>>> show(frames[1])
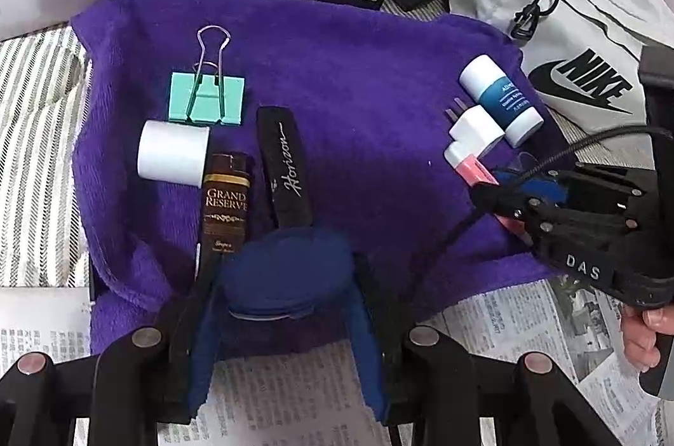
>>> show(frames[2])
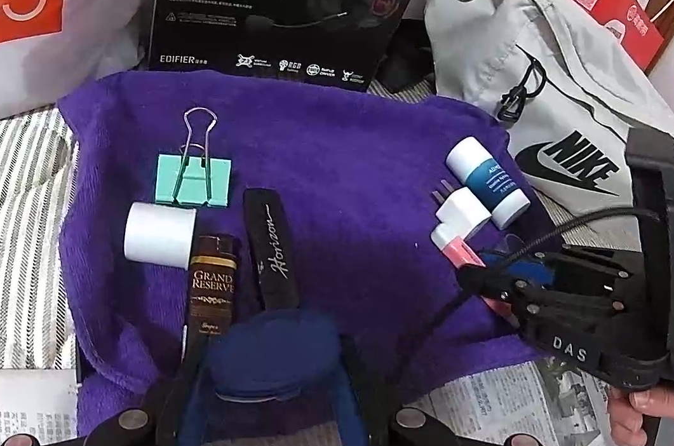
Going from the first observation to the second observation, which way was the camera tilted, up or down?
up
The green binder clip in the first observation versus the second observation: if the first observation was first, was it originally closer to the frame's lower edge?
no
